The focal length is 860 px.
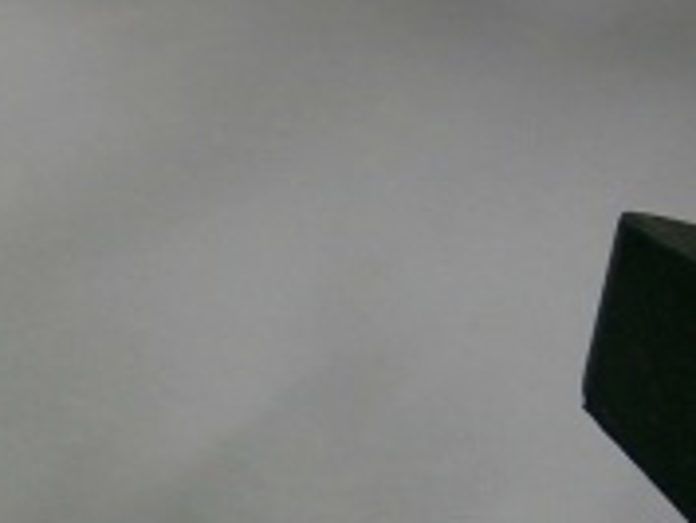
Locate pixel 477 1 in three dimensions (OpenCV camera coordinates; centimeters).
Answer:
(3.3, -6.9, 24.4)

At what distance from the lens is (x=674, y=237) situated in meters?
0.097

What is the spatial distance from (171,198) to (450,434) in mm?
77

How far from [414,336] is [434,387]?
12 millimetres

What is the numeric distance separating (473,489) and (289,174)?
0.080 metres

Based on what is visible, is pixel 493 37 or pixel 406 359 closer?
pixel 406 359

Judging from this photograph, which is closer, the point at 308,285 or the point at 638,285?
the point at 638,285

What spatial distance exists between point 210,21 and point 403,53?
0.050 metres

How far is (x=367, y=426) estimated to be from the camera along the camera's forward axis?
0.161 metres

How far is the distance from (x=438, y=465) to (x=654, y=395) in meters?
0.069

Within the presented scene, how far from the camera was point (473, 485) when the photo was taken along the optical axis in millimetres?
158

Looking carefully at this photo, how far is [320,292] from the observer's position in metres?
0.177

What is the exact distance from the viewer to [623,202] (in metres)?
0.208

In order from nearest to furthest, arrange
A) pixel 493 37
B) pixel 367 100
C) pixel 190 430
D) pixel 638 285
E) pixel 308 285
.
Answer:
pixel 638 285, pixel 190 430, pixel 308 285, pixel 367 100, pixel 493 37

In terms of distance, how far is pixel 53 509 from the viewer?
0.139 m

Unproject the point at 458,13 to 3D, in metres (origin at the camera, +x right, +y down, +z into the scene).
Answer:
(0.028, -0.065, 0.239)

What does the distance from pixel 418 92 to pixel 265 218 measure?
57mm

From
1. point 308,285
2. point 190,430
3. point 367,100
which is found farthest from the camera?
point 367,100

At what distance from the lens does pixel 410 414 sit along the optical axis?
165 millimetres

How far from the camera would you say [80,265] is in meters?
0.170

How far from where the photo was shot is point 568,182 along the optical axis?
0.209m

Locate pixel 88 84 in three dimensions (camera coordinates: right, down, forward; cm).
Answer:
(-6.2, -4.2, 20.0)

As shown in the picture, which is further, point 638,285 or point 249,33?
point 249,33
